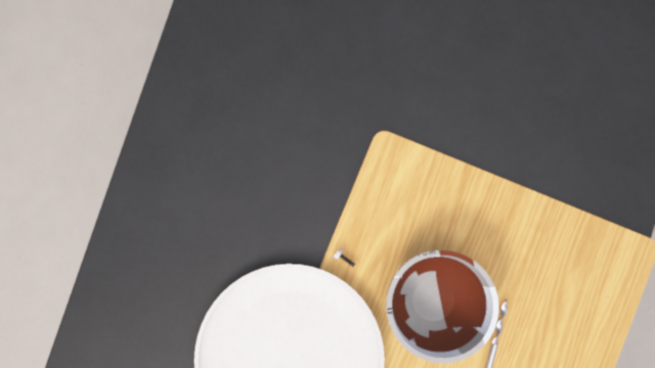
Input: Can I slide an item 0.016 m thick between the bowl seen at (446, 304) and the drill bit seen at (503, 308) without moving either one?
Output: yes
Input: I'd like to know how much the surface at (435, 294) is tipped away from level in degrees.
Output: ~0 deg
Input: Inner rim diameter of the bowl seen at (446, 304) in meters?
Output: ~0.089 m
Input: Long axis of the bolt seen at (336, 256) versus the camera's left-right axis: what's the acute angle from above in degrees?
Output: ~36 deg
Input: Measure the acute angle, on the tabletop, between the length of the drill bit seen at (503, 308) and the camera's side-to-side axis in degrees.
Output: ~74 deg
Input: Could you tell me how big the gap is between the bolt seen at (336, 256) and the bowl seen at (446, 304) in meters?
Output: ~0.042 m
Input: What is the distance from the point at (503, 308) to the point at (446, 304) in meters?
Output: ~0.053 m
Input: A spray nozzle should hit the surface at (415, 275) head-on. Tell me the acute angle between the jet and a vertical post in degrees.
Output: ~48 deg
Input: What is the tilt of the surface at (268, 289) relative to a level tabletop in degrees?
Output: ~14 deg
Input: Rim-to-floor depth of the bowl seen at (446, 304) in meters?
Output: ~0.047 m
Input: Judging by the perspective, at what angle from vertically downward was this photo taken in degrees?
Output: ~4 deg
